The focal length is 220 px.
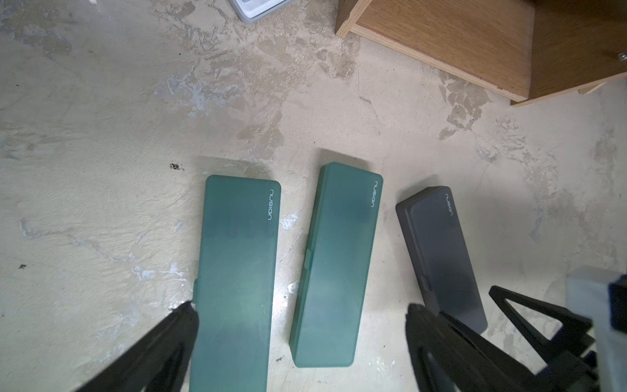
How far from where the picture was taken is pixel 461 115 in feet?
1.02

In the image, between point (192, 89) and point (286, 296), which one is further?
point (286, 296)

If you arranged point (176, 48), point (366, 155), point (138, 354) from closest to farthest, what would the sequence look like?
point (138, 354), point (176, 48), point (366, 155)

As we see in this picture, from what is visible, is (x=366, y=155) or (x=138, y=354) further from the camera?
(x=366, y=155)

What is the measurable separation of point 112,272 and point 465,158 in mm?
429

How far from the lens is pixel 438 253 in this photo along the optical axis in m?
0.27

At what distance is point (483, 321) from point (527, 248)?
0.529 ft

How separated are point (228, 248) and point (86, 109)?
16.0cm

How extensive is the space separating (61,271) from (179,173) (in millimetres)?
115

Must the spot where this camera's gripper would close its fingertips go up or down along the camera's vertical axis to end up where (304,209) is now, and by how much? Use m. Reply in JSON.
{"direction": "up", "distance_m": 0.031}

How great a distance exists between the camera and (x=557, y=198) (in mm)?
380

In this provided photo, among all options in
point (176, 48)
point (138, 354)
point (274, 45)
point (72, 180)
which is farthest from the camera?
point (274, 45)

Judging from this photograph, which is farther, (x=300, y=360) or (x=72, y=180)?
(x=300, y=360)

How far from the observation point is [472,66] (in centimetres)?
28.5

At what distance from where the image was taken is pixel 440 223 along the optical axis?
0.27 metres

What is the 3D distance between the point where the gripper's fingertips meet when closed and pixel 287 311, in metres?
0.16

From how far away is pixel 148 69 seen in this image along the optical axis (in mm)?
196

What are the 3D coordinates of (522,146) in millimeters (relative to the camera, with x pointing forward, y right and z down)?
(350, 350, -65)

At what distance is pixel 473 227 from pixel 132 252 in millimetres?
416

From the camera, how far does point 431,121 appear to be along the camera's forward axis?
0.29 metres

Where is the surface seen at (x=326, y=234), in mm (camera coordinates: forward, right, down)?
(222, 23, 41)

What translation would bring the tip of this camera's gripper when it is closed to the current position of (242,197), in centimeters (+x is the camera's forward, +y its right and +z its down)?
(10.2, -5.5, -4.5)

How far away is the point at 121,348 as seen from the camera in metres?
0.19

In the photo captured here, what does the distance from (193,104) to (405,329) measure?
23.0 cm

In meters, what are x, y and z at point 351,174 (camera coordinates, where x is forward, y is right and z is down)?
(0.231, 0.050, -0.015)

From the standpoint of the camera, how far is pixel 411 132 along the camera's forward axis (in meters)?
0.28

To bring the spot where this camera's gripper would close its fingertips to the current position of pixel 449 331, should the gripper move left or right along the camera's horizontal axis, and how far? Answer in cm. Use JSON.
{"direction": "right", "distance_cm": 5.1}
